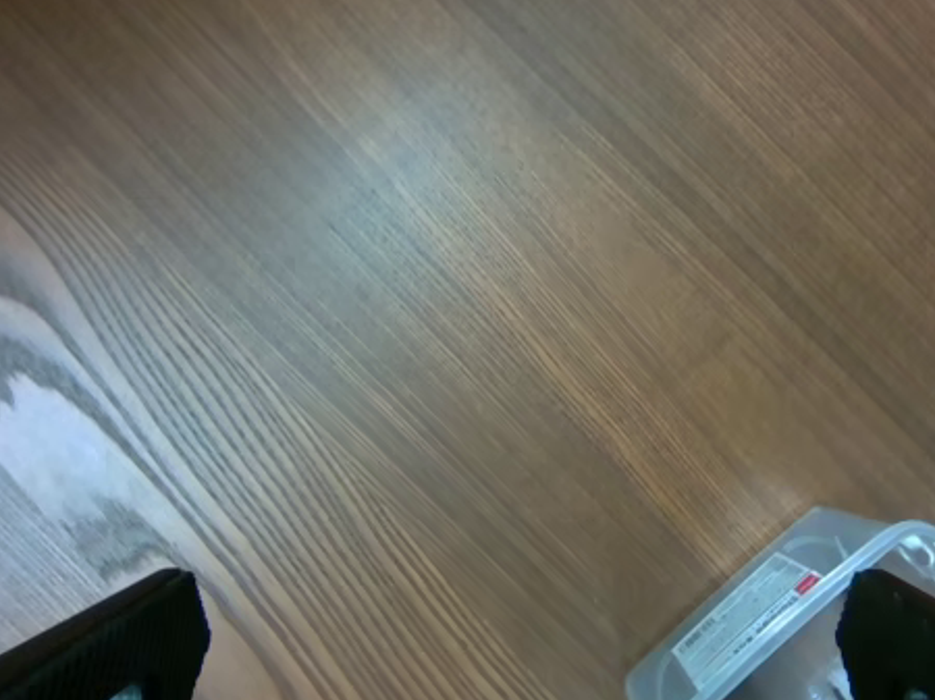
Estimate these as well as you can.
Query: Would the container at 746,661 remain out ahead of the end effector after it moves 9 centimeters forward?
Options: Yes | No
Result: Yes
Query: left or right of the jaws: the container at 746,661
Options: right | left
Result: right
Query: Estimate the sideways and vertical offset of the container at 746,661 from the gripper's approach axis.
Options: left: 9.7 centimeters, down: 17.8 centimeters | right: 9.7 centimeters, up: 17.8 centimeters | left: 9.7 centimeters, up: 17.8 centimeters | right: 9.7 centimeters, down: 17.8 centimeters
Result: right: 9.7 centimeters, down: 17.8 centimeters
